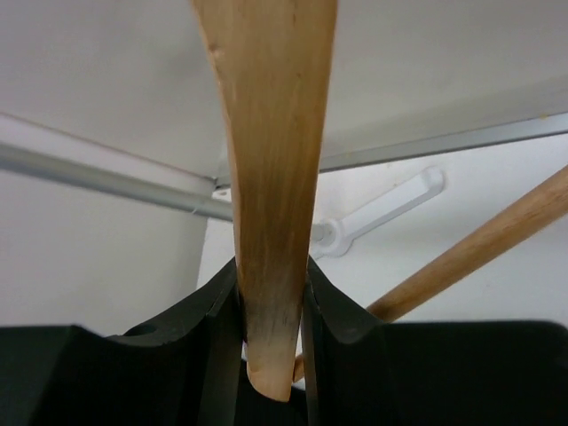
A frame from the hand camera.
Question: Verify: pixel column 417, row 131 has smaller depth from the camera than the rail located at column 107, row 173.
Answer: No

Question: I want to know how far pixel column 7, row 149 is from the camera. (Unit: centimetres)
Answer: 26.4 centimetres

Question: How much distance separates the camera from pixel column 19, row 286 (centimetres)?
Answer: 68.2 centimetres

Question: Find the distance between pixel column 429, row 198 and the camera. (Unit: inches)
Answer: 17.7 inches

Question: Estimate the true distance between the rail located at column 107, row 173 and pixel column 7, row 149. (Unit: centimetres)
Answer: 7.2 centimetres

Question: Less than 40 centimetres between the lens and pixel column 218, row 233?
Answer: No

